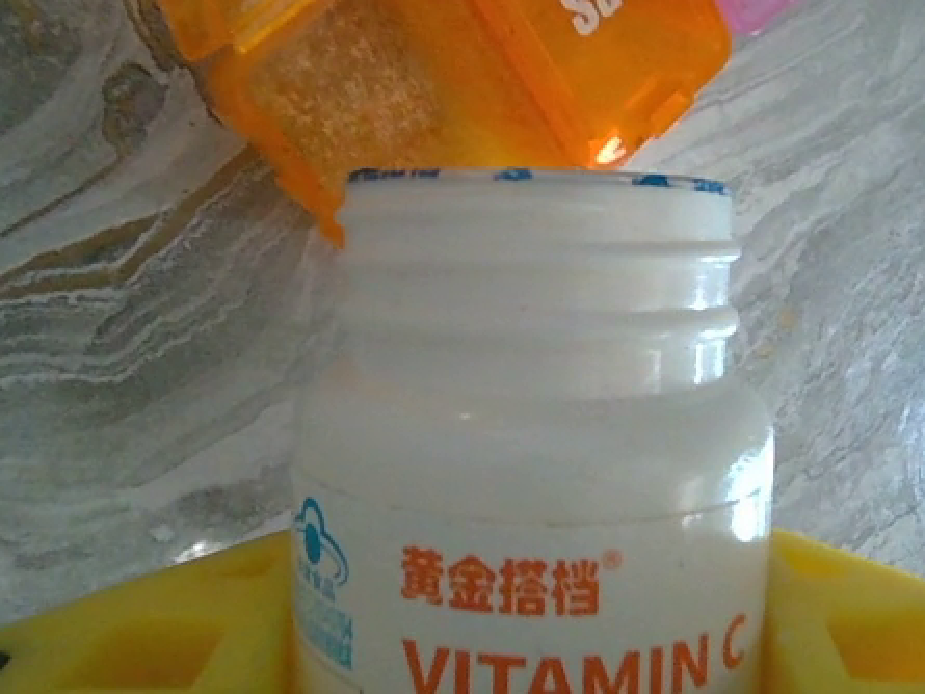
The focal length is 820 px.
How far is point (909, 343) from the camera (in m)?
0.183
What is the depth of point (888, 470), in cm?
19.0
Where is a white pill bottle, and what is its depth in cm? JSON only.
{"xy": [533, 464], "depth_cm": 6.3}
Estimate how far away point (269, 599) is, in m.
0.072
